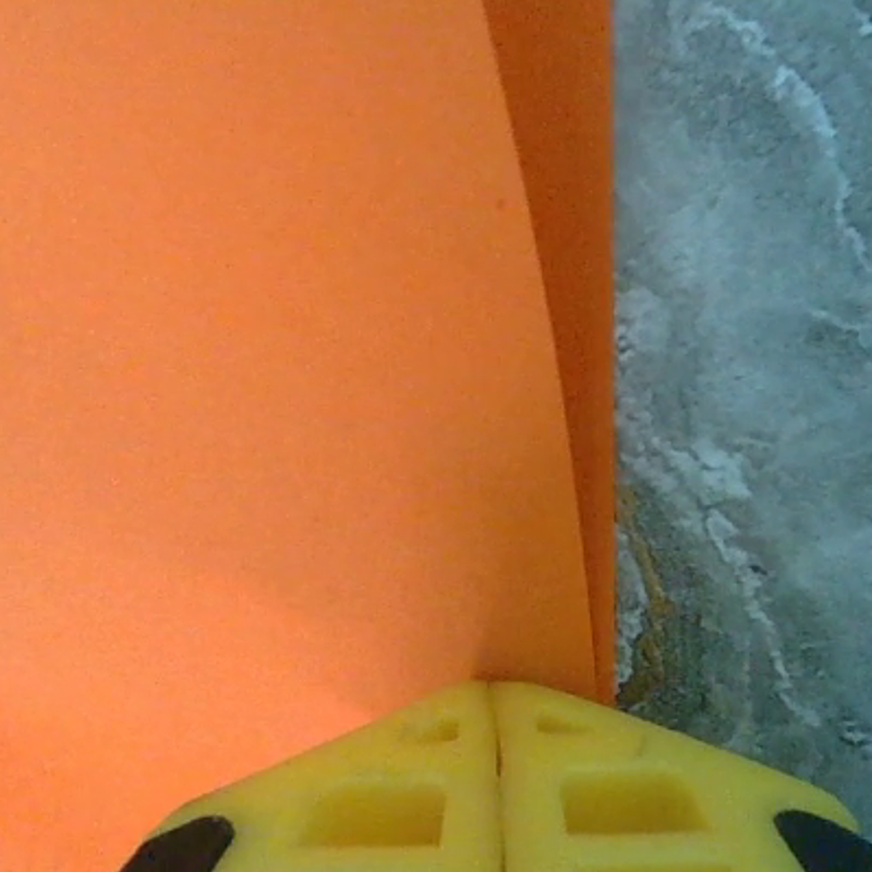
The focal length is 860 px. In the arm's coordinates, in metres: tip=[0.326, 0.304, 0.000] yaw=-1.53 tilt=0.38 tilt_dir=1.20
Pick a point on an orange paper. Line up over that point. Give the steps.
Orange paper: pixel (234, 313)
Where the gripper would land: (508, 724)
Gap right in the image ≈ -0.027 m
Gap up in the image ≈ 0.045 m
Image right, in the arm's axes = (cos(yaw), sin(yaw)) = (cos(-1.53), sin(-1.53)) = (0.041, -0.999)
Image up, in the arm's axes = (-sin(yaw), cos(yaw)) = (0.999, 0.041)
Move = gap right × image right + gap up × image up = -0.027 × (0.041, -0.999) + 0.045 × (0.999, 0.041) = (0.044, 0.029) m
Target = tip + move = (0.326, 0.304) + (0.044, 0.029) = (0.370, 0.333) m
Distance to move = √(0.044² + 0.029²) = 0.053 m
Lined up before the move (within 0.02 m)? 0.053 ≥ 0.02, so no
